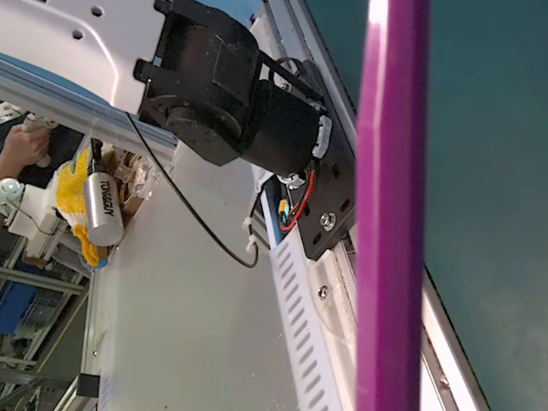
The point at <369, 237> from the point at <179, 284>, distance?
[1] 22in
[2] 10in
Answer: 1
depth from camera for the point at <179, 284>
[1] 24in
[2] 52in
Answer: 1
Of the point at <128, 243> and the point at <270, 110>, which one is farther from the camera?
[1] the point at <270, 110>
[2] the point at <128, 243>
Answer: 2
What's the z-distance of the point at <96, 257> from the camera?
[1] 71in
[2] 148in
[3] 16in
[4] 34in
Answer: 4
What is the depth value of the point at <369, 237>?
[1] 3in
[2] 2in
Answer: 1
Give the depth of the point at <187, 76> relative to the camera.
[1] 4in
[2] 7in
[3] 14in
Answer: 3
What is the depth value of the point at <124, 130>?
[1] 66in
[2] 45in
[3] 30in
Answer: 3
